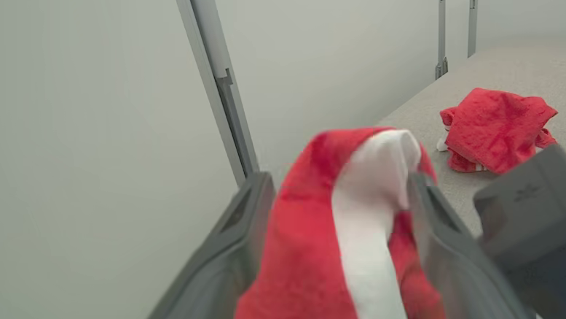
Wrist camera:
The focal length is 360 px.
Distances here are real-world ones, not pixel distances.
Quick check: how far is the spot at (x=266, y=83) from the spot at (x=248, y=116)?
Roughly 87 millimetres in a straight line.
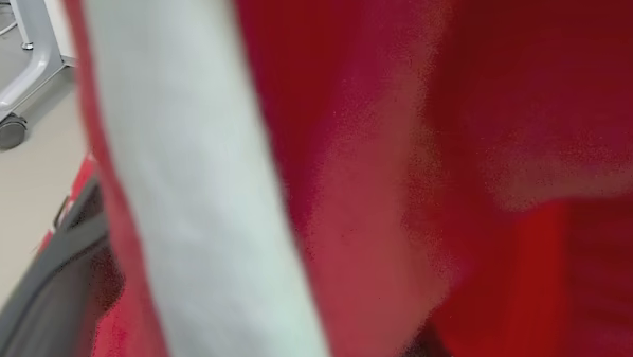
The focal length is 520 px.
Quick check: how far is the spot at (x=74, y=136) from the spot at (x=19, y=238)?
Roughly 222 millimetres in a straight line.
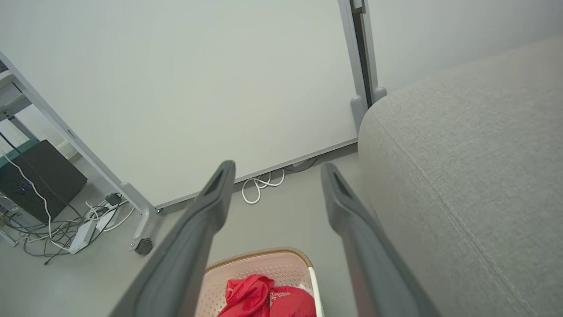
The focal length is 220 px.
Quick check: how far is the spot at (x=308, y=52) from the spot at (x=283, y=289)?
Roughly 635 millimetres in a straight line.
